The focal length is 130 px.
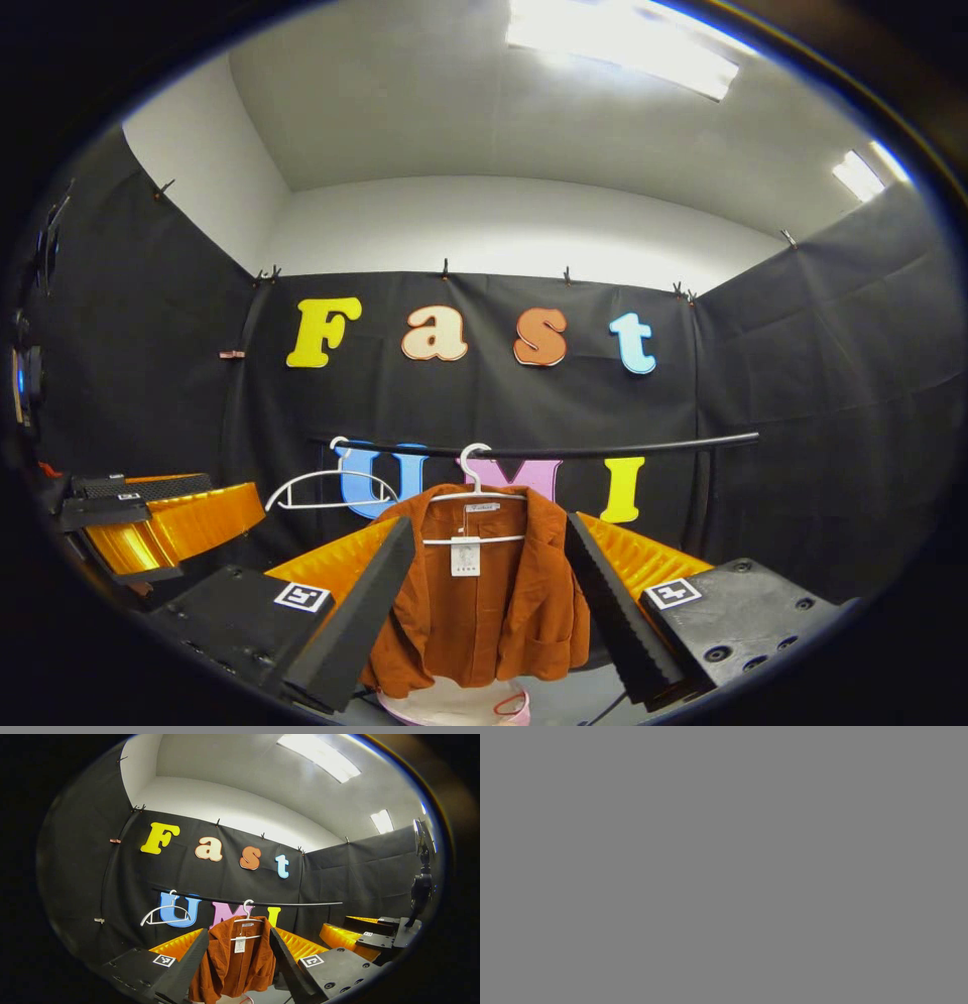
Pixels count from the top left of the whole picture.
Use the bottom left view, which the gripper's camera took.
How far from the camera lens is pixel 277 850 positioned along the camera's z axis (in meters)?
1.373

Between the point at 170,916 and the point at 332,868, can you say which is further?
the point at 332,868

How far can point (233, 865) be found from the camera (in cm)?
112.8

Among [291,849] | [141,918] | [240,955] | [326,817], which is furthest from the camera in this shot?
[326,817]

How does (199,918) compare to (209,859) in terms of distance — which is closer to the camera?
(199,918)

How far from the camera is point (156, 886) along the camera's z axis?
812mm

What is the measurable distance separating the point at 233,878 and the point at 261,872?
286 millimetres

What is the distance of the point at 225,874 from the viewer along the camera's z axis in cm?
107.2

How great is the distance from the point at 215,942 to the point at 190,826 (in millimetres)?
1081

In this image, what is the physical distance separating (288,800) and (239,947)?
264.1cm

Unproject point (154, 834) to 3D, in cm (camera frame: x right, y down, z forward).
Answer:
(-72.6, -33.6, 91.4)

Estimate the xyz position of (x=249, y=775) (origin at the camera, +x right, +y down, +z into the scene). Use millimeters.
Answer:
(166, -1792, 1711)

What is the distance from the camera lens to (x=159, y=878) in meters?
0.842

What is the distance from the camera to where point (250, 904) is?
50.8 centimetres

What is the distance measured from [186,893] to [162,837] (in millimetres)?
563

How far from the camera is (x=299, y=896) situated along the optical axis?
3.858 ft

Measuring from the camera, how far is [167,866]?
0.892 m
